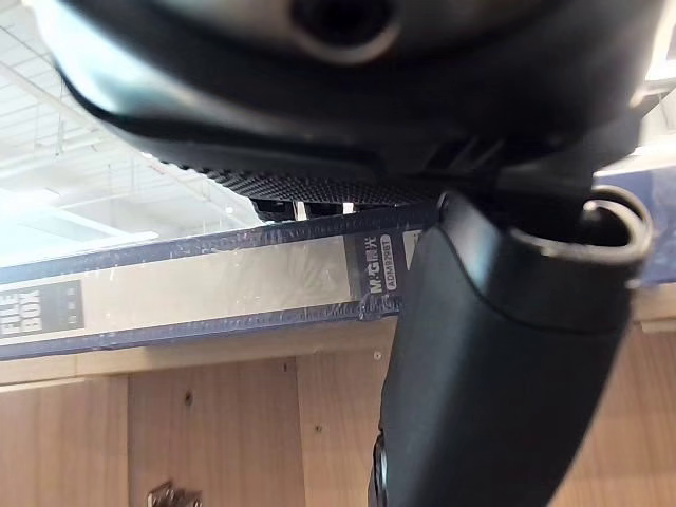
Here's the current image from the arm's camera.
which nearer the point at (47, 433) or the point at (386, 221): the point at (386, 221)
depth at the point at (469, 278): 5.1cm
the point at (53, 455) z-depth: 16.0cm
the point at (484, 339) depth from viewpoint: 5.0cm
